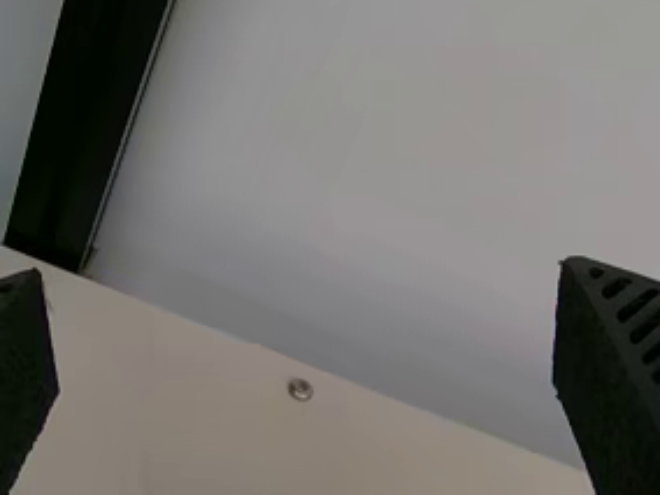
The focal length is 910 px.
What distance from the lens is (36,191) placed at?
18.04 inches

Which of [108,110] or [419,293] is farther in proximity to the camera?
[419,293]

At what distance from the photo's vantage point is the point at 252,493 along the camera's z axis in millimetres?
432

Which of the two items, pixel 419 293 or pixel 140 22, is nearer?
pixel 140 22

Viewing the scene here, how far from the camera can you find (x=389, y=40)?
0.435m

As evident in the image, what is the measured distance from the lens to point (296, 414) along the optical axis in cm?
47.6

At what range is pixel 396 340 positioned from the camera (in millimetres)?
535

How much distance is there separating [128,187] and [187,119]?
5.2 centimetres

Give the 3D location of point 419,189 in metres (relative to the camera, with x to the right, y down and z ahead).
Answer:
(0.047, -0.030, 0.476)

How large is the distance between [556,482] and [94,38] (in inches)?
13.69

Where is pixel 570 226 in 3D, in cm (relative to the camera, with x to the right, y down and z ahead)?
(12.9, -1.1, 48.2)

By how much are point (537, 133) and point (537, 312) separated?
112 millimetres

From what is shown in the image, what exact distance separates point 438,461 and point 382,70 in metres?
0.212

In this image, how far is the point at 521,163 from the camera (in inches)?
18.29

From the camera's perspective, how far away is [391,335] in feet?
1.747

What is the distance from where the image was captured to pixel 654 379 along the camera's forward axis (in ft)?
0.335

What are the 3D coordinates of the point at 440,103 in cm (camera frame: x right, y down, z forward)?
(5.5, -7.1, 45.0)

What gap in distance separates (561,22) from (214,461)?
0.869 ft

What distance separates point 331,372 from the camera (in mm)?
509

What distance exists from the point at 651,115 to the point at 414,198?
12.6cm

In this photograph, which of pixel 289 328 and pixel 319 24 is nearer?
pixel 319 24
